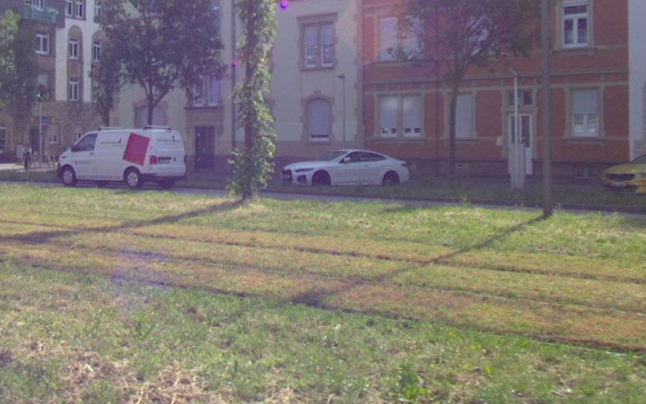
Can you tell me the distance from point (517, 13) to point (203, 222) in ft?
48.0

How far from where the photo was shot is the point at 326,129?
127 ft

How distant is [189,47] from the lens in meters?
31.4

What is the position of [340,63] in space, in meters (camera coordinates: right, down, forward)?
(0.79, -6.49, 37.99)

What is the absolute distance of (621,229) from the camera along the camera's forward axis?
1259 centimetres

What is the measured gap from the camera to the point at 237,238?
1149cm

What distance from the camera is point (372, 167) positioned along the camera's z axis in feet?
90.8

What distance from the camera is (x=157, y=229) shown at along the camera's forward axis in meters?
12.5

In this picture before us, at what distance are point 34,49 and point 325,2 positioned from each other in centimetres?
1580

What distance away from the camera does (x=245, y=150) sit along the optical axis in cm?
1610

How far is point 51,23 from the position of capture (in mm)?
59032

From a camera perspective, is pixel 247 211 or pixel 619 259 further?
pixel 247 211

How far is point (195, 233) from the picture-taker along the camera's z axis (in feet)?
39.1

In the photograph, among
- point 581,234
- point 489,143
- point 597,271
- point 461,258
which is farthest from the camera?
point 489,143

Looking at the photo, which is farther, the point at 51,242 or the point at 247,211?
the point at 247,211

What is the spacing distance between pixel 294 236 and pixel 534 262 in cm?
352

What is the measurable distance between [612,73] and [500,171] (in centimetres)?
568

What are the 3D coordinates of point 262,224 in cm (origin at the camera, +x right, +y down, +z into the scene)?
(-105, 37, 1331)

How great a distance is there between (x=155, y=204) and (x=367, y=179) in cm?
1263

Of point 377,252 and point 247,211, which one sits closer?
point 377,252

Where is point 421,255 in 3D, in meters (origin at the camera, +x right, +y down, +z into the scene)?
(1.16, 0.62, 10.13)

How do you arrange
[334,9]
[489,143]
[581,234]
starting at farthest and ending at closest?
[334,9] > [489,143] > [581,234]

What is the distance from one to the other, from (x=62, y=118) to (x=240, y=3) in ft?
165
